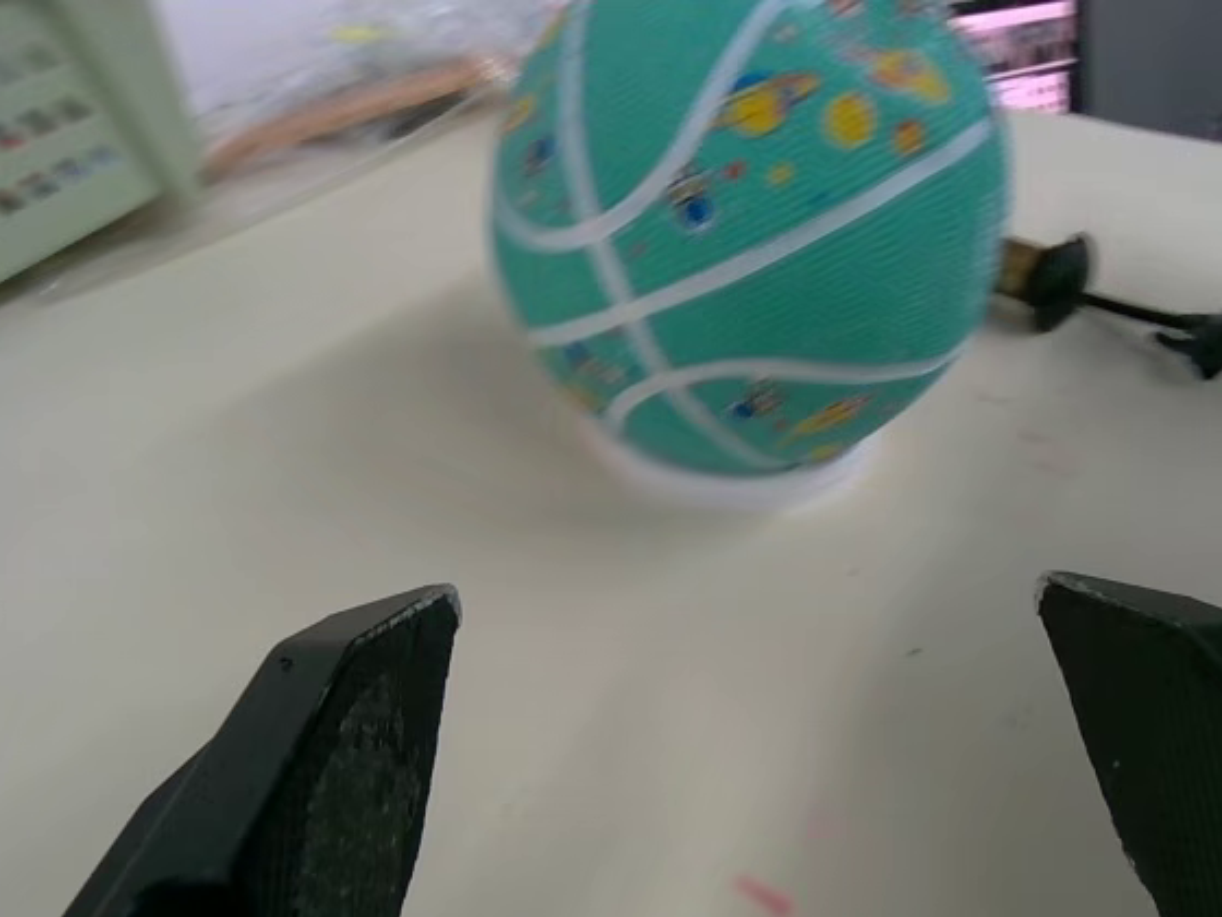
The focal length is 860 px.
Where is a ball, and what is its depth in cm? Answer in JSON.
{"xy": [751, 191], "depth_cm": 21.2}
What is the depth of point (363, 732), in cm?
7.1
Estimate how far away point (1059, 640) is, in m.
0.10
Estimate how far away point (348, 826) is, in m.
0.07
